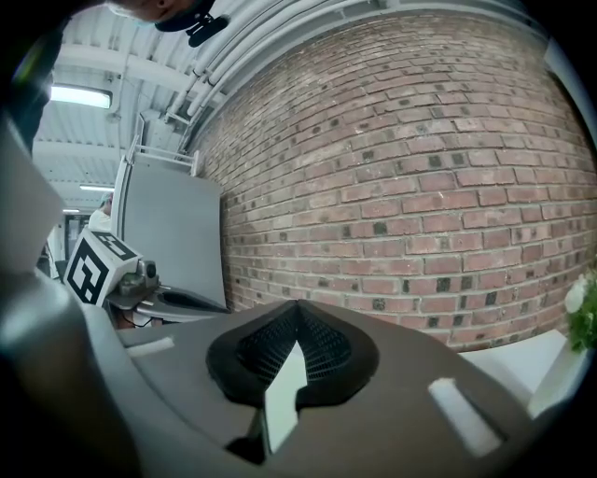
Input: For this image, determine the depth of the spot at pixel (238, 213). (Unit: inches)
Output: Looks like 30.2 in.
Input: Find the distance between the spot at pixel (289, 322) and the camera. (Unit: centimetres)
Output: It's roughly 9.5 cm from the lens.
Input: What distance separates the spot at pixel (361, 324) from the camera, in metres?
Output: Depth: 0.069 m.
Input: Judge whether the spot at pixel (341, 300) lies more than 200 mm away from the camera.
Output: Yep
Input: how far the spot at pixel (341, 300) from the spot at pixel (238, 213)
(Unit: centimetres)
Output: approx 68.5 cm
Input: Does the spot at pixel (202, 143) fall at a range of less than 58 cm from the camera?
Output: Nope
